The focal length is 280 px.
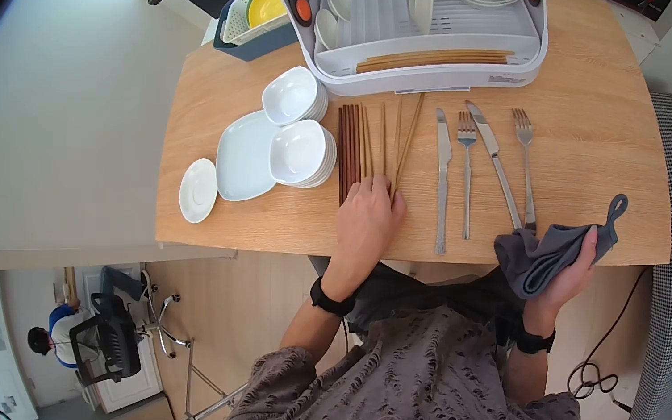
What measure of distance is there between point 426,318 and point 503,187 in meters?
0.253

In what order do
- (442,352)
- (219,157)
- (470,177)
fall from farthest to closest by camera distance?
(219,157) → (470,177) → (442,352)

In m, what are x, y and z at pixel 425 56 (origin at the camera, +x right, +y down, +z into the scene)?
(0.135, -0.250, 0.373)

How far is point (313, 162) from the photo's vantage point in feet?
1.340

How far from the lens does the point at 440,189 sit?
38.3 centimetres

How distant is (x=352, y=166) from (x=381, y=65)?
0.578 ft

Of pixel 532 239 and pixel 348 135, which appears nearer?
pixel 532 239

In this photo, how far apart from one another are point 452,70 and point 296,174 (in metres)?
0.285

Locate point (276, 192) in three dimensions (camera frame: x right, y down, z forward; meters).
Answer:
(-0.110, -0.033, 0.501)

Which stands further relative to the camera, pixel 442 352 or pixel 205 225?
pixel 205 225

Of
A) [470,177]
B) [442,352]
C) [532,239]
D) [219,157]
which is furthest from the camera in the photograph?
[219,157]

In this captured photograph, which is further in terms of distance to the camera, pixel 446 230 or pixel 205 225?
pixel 205 225

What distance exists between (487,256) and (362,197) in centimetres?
20.0

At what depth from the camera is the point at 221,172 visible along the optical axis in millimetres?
530

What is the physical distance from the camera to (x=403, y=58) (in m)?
0.387

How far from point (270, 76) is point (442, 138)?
42.0 centimetres

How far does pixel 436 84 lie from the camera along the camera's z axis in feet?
1.219

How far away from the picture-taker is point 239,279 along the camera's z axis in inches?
62.40

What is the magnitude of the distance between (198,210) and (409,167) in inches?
18.08

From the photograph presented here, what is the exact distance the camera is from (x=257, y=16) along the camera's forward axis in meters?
0.498

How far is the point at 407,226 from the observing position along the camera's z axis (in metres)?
0.398

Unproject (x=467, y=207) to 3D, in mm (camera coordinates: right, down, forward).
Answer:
(189, -6, 363)

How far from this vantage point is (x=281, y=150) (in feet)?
1.434
